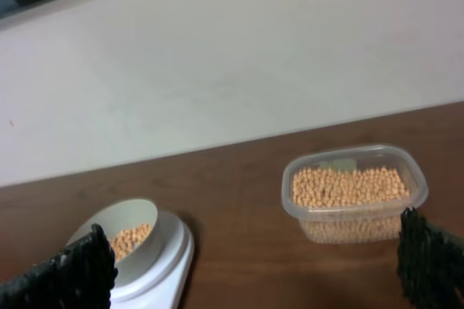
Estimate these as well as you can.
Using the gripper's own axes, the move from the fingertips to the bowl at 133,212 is 164 millimeters to the left, 186 millimeters down and 266 millimeters forward.
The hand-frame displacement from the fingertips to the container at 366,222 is 133 millimeters to the right, 141 millimeters down and 189 millimeters forward.
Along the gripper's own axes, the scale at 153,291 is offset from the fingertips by 112 millimeters to the left, 228 millimeters down and 168 millimeters forward.
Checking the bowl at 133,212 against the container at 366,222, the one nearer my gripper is the container.
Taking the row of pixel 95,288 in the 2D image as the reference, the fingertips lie above it.
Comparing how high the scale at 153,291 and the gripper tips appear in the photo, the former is lower.
